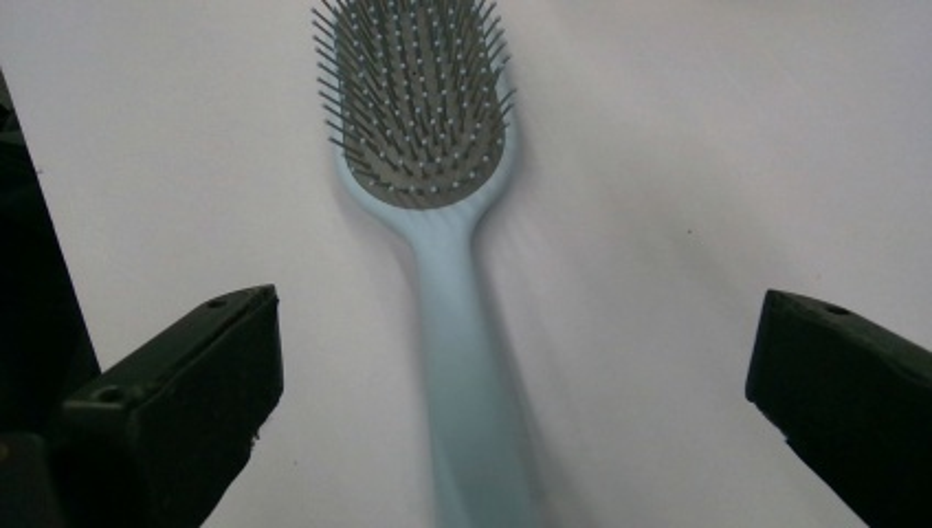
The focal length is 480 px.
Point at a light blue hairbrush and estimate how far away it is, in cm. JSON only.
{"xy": [416, 93], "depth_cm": 18.0}
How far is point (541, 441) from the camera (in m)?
0.170
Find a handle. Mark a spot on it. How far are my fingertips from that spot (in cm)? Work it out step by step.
Where the fingertips would meet: at (503, 291), depth ~ 11.2 cm
Handle: at (478, 430), depth ~ 16.9 cm
Forward = object depth - fingertip depth = 16.9 - 11.2 = 5.7 cm
Right of the fingertips ~ -0.4 cm
Down from the fingertips ~ 5.2 cm
Distance = sqrt(forward**2 + right**2 + down**2) = sqrt(5.7**2 + (-0.4)**2 + 5.2**2) = 7.7 cm
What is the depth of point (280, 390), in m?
0.090
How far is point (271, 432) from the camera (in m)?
0.173
